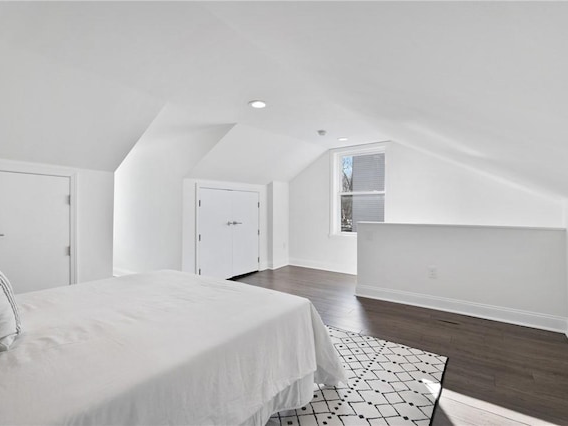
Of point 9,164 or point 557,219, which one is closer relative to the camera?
point 9,164

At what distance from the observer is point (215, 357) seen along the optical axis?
1.24 meters

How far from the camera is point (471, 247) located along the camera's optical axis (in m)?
3.22

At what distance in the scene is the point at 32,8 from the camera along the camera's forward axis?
1602mm

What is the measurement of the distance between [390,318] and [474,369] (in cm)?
104

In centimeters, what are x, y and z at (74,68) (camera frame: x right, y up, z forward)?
(-152, 105, 224)

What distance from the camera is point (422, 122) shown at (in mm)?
1945

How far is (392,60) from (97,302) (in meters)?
1.92

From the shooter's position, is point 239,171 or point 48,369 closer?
point 48,369

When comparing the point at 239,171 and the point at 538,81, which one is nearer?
the point at 538,81

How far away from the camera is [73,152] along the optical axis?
306 cm

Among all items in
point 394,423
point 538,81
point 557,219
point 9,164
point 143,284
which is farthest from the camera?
point 557,219

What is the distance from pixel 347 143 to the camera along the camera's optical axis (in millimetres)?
5058

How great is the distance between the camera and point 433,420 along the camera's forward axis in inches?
65.8

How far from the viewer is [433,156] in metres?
4.36

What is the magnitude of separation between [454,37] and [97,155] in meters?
3.49

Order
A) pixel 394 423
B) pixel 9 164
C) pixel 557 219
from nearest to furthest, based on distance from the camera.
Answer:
pixel 394 423, pixel 9 164, pixel 557 219

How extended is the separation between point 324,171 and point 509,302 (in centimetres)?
350

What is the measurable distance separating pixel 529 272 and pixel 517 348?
88 centimetres

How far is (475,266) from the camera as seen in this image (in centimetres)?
320

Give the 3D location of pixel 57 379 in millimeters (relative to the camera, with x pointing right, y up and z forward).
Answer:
(-729, -537, 1000)

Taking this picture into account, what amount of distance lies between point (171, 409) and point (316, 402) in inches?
43.0

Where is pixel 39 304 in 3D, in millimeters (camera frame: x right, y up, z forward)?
(-1348, -506, 1719)
